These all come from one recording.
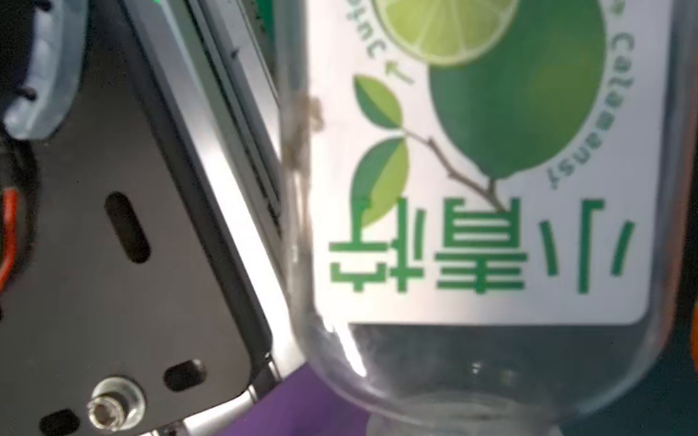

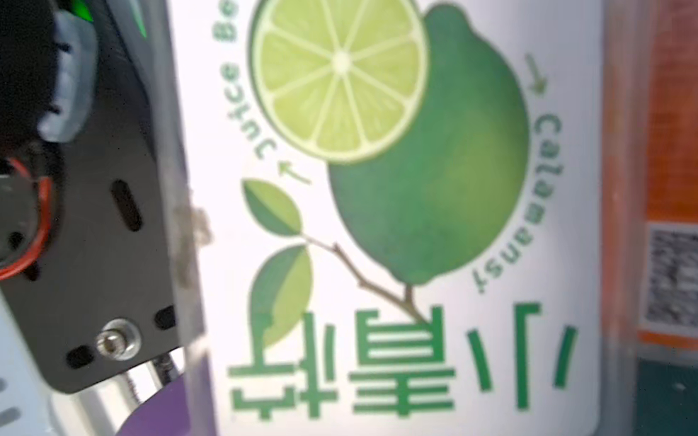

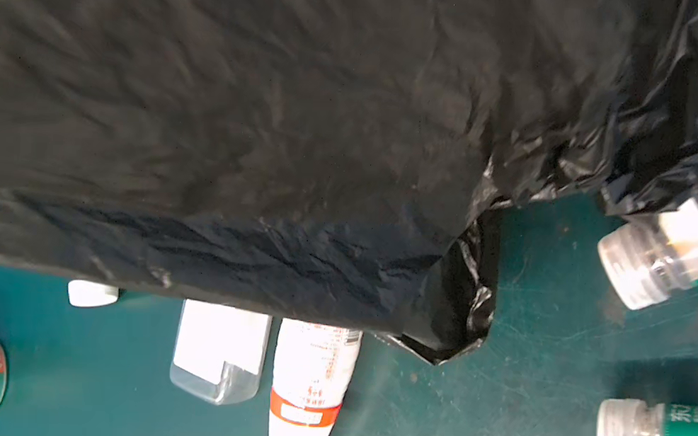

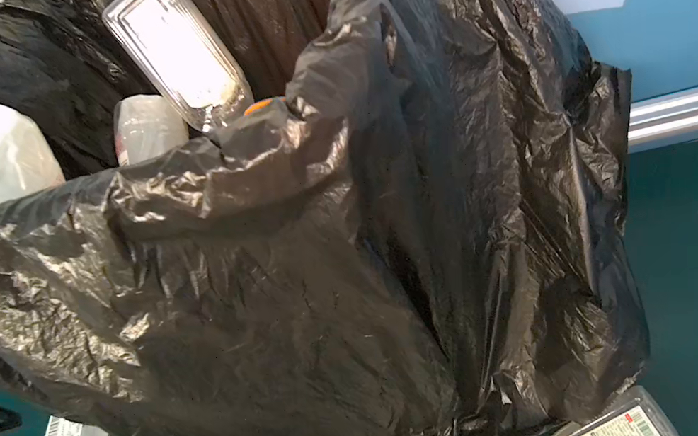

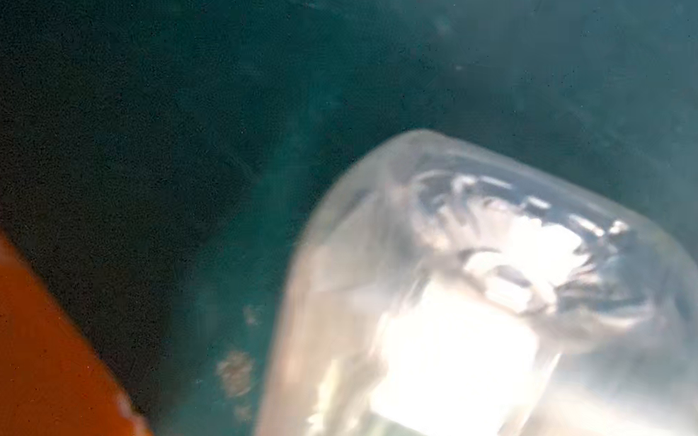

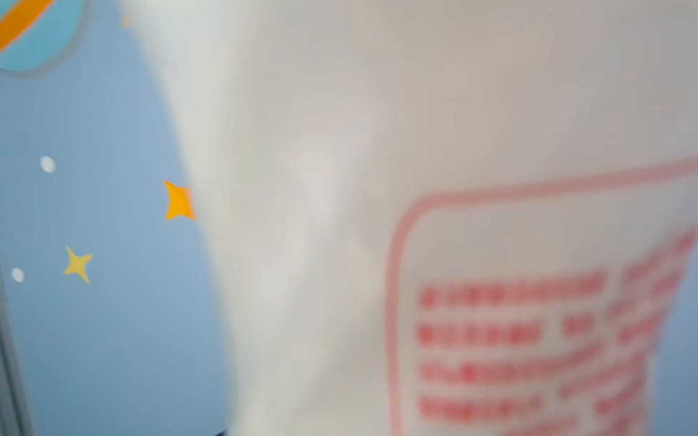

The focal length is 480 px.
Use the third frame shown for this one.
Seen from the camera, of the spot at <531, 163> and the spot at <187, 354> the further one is the spot at <187, 354>.
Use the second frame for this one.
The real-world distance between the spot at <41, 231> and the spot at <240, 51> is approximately 119 mm.
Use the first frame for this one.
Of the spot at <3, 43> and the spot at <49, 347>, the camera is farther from the spot at <49, 347>.
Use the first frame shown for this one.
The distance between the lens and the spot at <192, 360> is 121 mm.
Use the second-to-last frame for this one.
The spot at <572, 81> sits 95 mm from the camera.
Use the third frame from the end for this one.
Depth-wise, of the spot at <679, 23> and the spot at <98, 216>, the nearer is the spot at <98, 216>.
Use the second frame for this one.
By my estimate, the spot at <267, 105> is 65 mm from the camera.
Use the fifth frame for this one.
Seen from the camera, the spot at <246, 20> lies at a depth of 125 mm.
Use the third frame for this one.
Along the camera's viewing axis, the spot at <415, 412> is 309 mm out.
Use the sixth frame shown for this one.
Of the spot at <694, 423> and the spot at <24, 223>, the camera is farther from the spot at <24, 223>.
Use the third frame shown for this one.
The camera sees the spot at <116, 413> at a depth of 479 mm.
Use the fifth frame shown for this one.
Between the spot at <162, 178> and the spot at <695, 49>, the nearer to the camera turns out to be the spot at <695, 49>.
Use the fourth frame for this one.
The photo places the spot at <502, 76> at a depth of 310 mm.
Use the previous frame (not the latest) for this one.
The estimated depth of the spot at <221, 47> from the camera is 129 mm.
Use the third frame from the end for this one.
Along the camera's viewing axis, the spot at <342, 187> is 172 mm out.
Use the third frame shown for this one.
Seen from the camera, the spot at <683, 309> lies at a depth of 235 mm.
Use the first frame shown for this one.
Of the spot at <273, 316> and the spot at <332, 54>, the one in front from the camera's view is the spot at <332, 54>.
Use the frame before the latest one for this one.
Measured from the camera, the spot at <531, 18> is 97 mm away.
